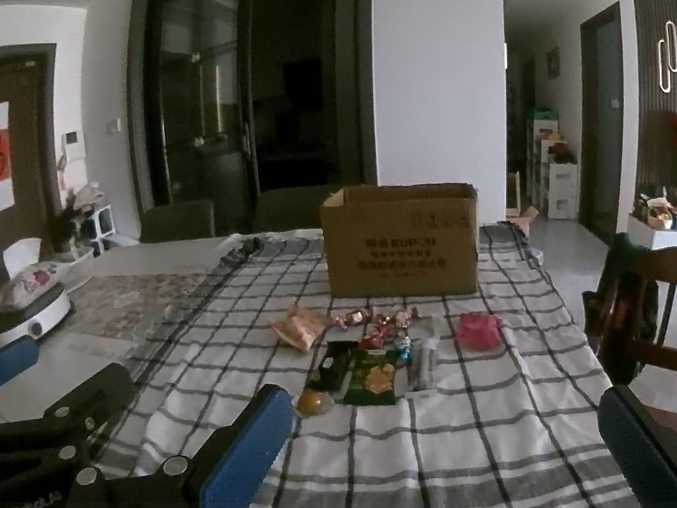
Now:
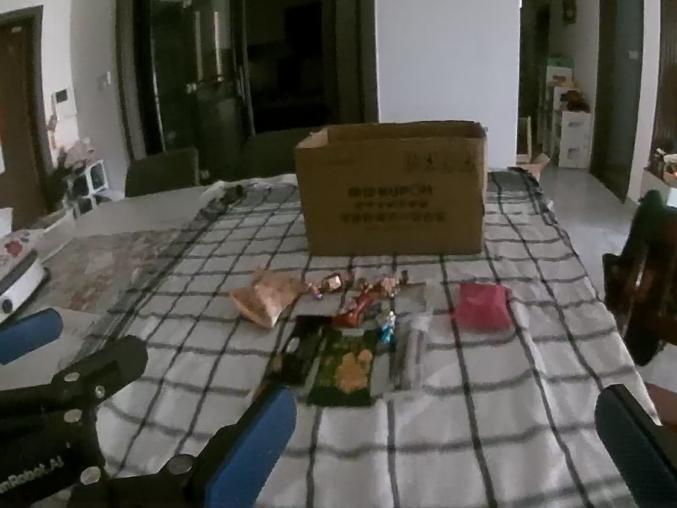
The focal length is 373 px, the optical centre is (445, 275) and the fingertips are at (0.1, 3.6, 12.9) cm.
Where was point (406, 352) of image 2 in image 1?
[421, 364]
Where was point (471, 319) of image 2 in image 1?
[470, 341]
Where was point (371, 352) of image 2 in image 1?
[393, 366]
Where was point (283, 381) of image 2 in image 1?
[321, 388]
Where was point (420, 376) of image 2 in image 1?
[433, 380]
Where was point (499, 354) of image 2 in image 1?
[493, 365]
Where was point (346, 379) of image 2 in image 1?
[375, 384]
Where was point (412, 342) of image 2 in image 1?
[425, 357]
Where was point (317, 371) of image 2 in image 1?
[350, 380]
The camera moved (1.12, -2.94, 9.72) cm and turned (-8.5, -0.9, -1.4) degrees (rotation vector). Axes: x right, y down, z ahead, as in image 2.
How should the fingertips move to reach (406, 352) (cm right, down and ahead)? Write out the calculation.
Same point in image 1: (421, 364)
Lens distortion: small
Corrected for the turn = (421, 364) rotated by (8.5, 0.9, 1.4) degrees = (426, 307)
Shift in y = 307 - 352 = -45 px
Pixels from centre = 307 - 275 = 32 px
Depth = (focal length · move down - pixels from centre · move ahead) / shift = (373 · (-2.94) - 32 · 9.72) / (-45) = (-1096.62 - 311.04) / (-45) = -1407.66 / (-45) = 31.3 cm
Right of the camera = (x - centre x) · depth / focal length = (406 - 445) · 31.3 / 373 = -3.3 cm
Down from the camera = (y - centre y) · depth / focal length = (352 - 275) · 31.3 / 373 = 6.5 cm
From the fingertips = (right, down, depth) - fingertips = (-3.3, 6.5, 31.3) - (0.1, 3.6, 12.9) = (-3.4, 2.9, 18.4) cm
Would the fingertips close on that exact spot? no
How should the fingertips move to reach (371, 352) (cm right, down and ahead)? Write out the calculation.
Same point in image 1: (393, 366)
Lens distortion: small
Corrected for the turn = (393, 366) rotated by (8.5, 0.9, 1.4) degrees = (399, 308)
Shift in y = 308 - 352 = -44 px
Pixels from centre = 308 - 275 = 33 px
Depth = (focal length · move down - pixels from centre · move ahead) / shift = (373 · (-2.94) - 33 · 9.72) / (-44) = (-1096.62 - 320.76) / (-44) = -1417.38 / (-44) = 32.2 cm
Right of the camera ≈ -6.6 cm
Down from the camera ≈ 6.8 cm
From the fingertips = (right, down, depth) - fingertips = (-6.6, 6.8, 32.2) - (0.1, 3.6, 12.9) = (-6.7, 3.2, 19.3) cm
Would the fingertips close on that exact spot? no
